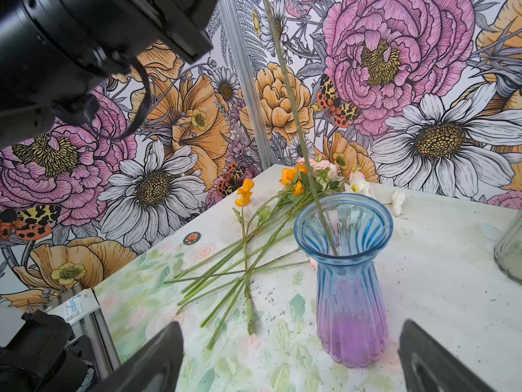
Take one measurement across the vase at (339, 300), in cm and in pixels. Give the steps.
Real size ≈ 21.6 cm
Opposite edges: (337, 362), (344, 193)
Apparent size = √((344 - 337)² + (362 - 193)²) = 169 px
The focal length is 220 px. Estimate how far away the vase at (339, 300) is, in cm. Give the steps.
Distance from the camera = focal length × real size / apparent size = 220 × 21.6 / 169 = 28.1 cm
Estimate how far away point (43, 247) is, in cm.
53.1
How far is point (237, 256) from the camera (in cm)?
55.0
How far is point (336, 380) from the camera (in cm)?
31.2
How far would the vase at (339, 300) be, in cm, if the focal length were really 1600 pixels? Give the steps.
Distance from the camera = focal length × real size / apparent size = 1600 × 21.6 / 169 = 204.5 cm
